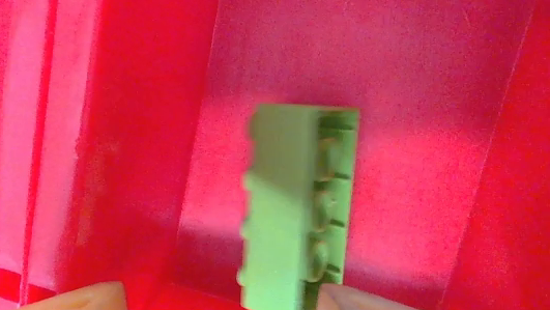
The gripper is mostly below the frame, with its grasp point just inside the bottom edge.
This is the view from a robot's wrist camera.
Looking at the gripper, is the lime green brick at pixel column 296, row 214 off to its left or its right?
Answer:
right
How far ahead, along the approach direction, is the lime green brick at pixel column 296, row 214 from the gripper fingers?
Answer:
The lime green brick at pixel column 296, row 214 is 1.3 cm ahead.
